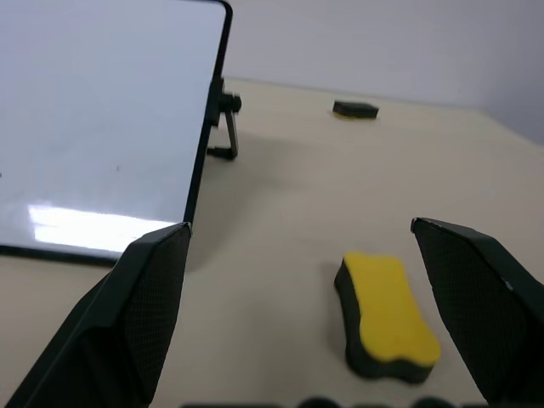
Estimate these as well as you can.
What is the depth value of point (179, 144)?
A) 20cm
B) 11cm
A) 20cm
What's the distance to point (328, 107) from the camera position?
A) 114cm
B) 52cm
B) 52cm
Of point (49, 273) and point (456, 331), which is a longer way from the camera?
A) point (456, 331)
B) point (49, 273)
B) point (49, 273)
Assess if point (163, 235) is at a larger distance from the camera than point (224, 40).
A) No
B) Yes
A) No
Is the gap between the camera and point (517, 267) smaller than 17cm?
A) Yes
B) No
A) Yes
